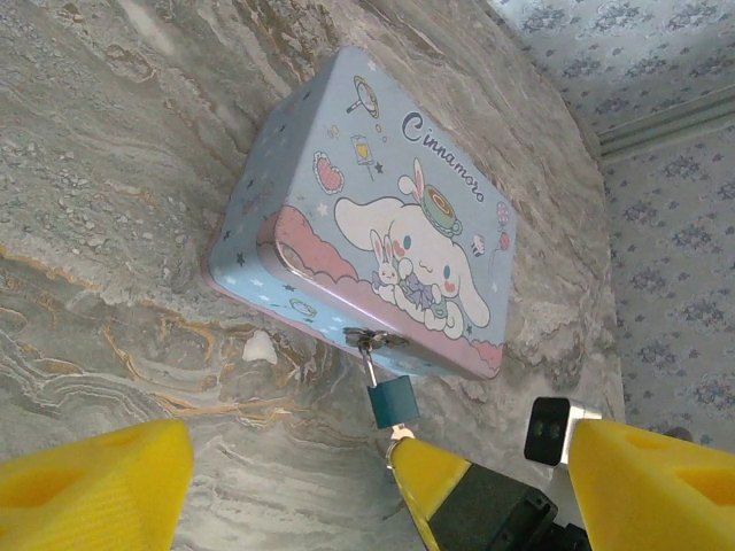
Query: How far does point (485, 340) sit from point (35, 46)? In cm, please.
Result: Approximately 26.8 centimeters.
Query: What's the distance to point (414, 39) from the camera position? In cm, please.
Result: Maybe 40.3 centimeters.
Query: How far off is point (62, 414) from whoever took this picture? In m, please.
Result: That's 0.182 meters.
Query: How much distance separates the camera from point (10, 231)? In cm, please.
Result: Its depth is about 17.9 centimeters.
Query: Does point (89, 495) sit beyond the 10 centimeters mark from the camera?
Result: No
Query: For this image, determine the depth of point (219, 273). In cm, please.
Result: Close to 22.1 centimeters.
